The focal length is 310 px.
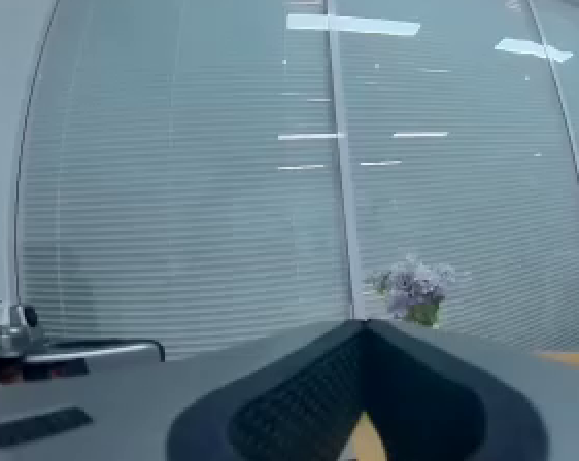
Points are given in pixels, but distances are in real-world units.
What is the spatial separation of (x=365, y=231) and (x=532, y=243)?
69.1 cm

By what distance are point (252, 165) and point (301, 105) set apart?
0.256 meters

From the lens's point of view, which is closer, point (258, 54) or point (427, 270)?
point (427, 270)

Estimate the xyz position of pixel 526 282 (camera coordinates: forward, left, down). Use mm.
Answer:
(971, -876, 237)

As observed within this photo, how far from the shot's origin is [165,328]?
0.948 meters

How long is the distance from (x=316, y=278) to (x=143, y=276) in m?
0.522

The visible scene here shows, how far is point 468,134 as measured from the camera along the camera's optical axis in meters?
0.980

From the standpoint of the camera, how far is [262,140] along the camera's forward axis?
0.970 m

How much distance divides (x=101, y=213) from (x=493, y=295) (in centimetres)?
133.4

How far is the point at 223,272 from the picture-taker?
95.9 cm

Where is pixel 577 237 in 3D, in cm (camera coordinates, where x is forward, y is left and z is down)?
(98.3, -121.1, 8.6)

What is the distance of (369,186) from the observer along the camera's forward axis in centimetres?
96.4

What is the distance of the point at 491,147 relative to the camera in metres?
0.982

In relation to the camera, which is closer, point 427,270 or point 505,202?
point 427,270

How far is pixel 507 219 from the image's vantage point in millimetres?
975

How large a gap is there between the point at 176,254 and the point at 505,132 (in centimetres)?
126.5

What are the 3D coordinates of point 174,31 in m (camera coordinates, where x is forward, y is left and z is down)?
(0.970, 0.442, -0.676)

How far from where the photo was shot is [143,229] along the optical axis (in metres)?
0.956

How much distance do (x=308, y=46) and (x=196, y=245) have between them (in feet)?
2.507

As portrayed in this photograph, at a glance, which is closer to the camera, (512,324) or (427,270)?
(427,270)

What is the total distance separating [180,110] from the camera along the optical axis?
96.7 cm
